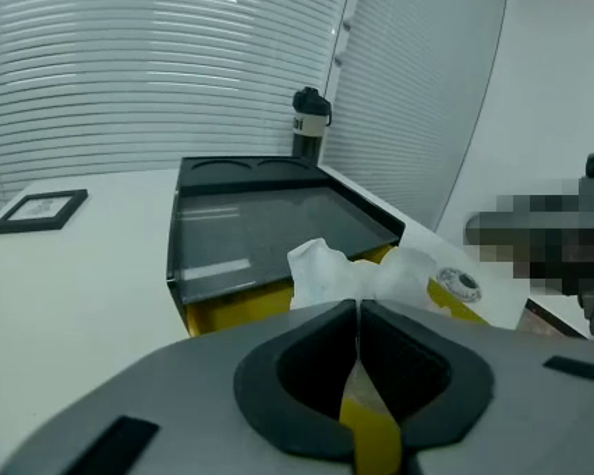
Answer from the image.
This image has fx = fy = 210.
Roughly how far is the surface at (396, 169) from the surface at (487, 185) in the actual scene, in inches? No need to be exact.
about 29 inches
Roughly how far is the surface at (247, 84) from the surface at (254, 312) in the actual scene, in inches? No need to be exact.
about 19 inches
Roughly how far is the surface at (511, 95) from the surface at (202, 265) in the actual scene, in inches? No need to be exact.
about 60 inches
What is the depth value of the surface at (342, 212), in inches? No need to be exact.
about 9 inches
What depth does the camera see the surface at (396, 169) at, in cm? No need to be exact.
about 77 centimeters
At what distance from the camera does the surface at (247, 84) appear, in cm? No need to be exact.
about 42 centimeters
